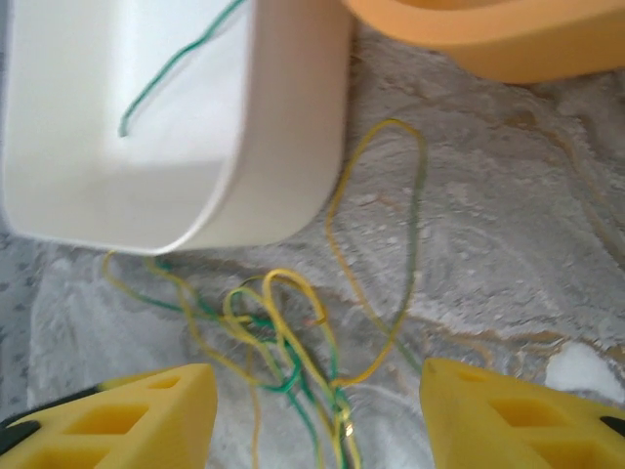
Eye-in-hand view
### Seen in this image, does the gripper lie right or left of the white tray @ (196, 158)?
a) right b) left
a

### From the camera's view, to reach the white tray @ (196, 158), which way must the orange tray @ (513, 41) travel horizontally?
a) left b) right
a

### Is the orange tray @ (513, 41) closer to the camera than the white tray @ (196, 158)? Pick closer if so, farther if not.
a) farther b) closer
b

